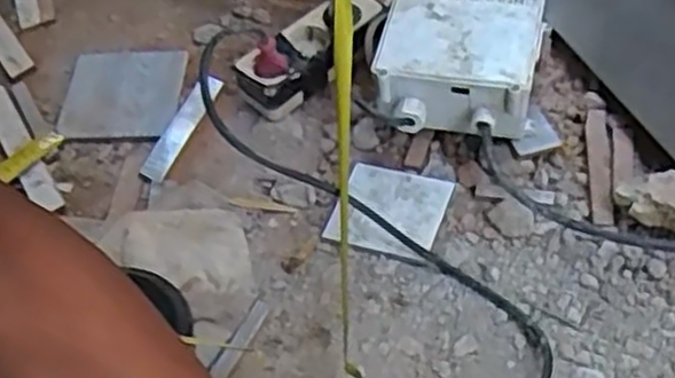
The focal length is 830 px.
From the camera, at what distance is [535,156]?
70.8 cm

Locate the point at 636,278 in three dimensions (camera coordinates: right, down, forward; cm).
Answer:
(23.1, 6.9, 63.5)

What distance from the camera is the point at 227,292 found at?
659 millimetres

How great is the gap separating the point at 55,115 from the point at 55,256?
0.485m

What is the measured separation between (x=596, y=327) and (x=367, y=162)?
24.0 centimetres

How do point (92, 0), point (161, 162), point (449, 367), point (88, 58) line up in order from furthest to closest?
point (92, 0) → point (88, 58) → point (161, 162) → point (449, 367)

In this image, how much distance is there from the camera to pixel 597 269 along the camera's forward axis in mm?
645

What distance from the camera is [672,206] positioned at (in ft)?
2.026

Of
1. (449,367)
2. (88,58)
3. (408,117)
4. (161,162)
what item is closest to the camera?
(449,367)

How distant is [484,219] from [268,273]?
18.4 centimetres

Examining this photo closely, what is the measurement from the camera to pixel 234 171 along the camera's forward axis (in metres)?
0.770

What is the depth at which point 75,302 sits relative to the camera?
15.39 inches

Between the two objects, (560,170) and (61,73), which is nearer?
(560,170)

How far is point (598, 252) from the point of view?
2.131ft

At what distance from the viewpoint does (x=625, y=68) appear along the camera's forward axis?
0.770 metres

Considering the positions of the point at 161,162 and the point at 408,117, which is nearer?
the point at 408,117

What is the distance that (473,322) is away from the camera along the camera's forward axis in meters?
0.635

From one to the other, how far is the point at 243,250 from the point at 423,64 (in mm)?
214

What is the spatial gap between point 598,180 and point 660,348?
5.91 inches

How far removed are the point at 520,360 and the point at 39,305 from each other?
0.360m

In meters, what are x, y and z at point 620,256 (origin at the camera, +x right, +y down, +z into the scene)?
(0.221, 0.052, 0.643)

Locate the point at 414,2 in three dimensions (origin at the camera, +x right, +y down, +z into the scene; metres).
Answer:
(0.069, -0.167, 0.738)

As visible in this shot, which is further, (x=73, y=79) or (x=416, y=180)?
(x=73, y=79)
